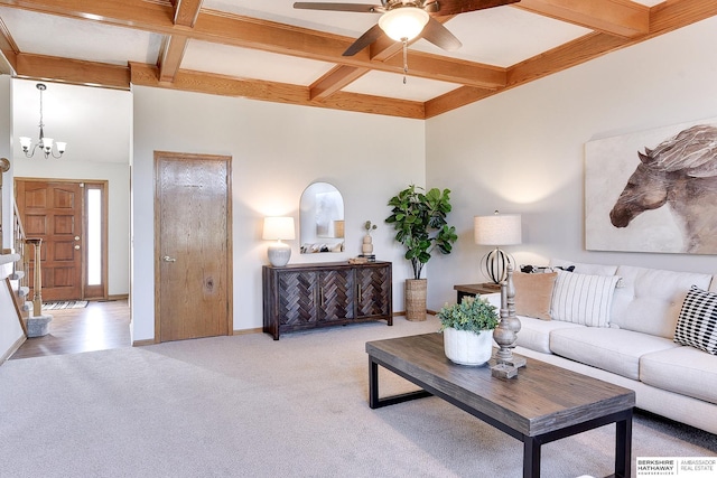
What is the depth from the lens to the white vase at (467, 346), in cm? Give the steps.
Opposite edges: (443, 346), (492, 346)
Actual size across the line of sight: about 25.5 cm
Size in the image = 492 - 443 = 49 px
Focal length: about 470 px
Distance = focal length * actual size / size in the image = 470 * 25.5 / 49 = 244.6 cm
